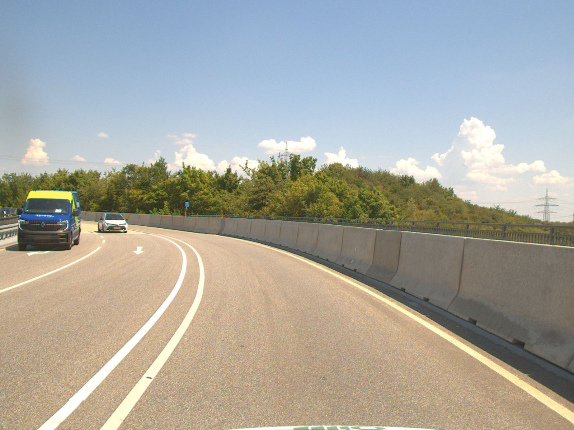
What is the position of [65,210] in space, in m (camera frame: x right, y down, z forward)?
(-9.81, -0.20, 26.08)

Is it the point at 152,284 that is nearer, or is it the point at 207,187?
the point at 152,284

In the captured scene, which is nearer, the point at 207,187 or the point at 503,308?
the point at 503,308

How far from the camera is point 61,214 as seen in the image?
2562 cm

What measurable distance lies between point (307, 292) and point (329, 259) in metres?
7.32

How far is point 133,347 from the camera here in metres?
6.72

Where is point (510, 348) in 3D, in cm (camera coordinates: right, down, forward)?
(254, 145, 651)

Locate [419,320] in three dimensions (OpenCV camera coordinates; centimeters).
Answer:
(193, 146, 834)

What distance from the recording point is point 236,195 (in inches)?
2640

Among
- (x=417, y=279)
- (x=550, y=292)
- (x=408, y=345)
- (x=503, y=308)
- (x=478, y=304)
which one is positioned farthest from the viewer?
(x=417, y=279)

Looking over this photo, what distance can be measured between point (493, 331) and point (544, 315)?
979mm

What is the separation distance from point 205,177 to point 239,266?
60.0 meters

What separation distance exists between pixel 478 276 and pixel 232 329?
11.9 ft

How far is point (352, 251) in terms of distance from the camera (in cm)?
1669

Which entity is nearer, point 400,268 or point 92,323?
point 92,323

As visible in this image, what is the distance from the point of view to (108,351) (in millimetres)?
6542

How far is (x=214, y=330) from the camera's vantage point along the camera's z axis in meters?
7.66

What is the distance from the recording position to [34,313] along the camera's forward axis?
902 centimetres

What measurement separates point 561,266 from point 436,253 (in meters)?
4.16

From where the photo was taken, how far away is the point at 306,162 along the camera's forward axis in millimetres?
54570

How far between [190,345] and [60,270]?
33.9 ft

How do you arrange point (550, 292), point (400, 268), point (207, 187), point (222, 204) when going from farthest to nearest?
1. point (207, 187)
2. point (222, 204)
3. point (400, 268)
4. point (550, 292)

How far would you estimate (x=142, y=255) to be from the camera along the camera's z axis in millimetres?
21688
